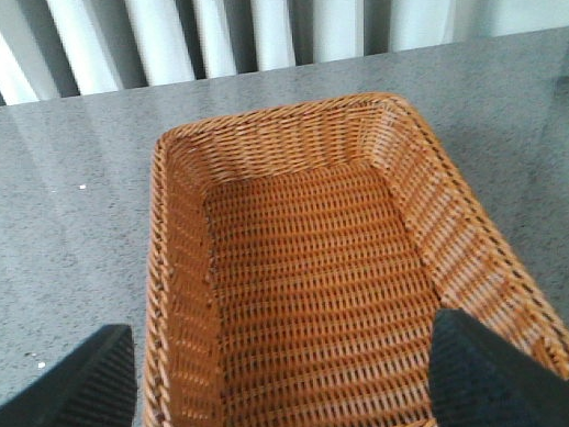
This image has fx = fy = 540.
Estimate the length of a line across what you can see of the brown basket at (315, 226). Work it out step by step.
True size ≈ 24.2 cm
Opposite edges: (147, 322), (506, 244)
Apparent size = √((506 − 147)² + (322 − 244)²) = 367 px
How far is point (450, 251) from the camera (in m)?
0.405
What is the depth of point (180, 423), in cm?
29.4
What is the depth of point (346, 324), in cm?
39.2
